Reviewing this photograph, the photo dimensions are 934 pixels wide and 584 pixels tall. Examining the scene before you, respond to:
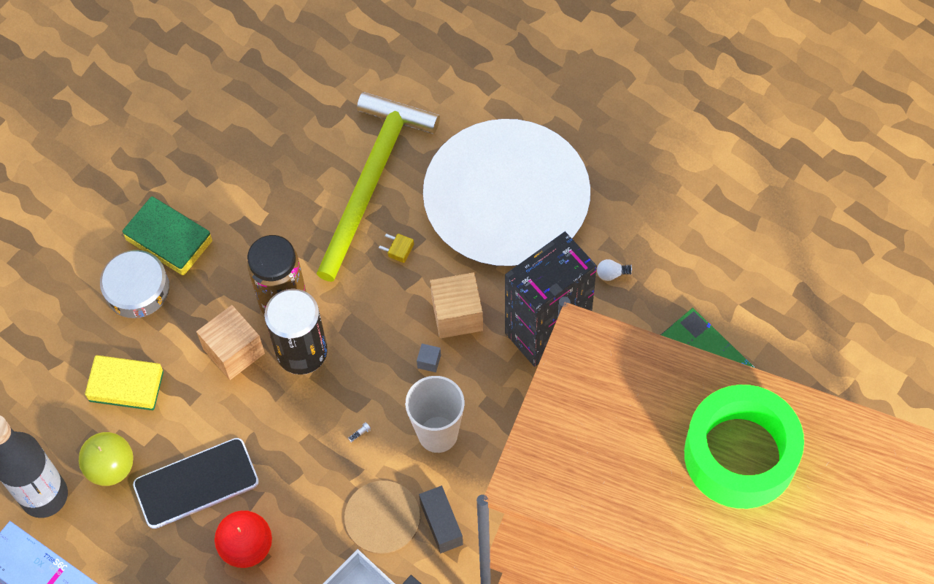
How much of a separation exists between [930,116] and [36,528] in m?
1.29

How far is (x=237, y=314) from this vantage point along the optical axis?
217.4cm

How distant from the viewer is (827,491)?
1671 mm

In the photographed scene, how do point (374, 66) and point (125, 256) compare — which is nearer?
point (125, 256)

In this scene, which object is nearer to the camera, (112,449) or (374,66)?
(112,449)

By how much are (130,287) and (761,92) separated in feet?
2.91

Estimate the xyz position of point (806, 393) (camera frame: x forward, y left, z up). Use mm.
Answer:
(1716, -337, -100)

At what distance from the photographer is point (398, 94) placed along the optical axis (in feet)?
7.79

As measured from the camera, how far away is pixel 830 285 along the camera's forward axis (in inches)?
88.08

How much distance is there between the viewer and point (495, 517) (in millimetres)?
2112

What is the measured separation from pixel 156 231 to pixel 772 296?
2.640 feet

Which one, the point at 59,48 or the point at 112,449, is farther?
the point at 59,48

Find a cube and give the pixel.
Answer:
(428, 358)

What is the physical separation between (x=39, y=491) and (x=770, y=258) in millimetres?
967

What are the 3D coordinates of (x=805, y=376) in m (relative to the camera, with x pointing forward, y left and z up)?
(2.184, -0.427, -0.106)

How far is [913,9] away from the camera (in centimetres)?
241.8

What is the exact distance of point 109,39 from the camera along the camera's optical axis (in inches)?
95.47

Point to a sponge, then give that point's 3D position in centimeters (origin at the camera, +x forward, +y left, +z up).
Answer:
(167, 235), at (226.0, 39.1, 7.4)

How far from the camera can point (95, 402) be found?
218.6 centimetres
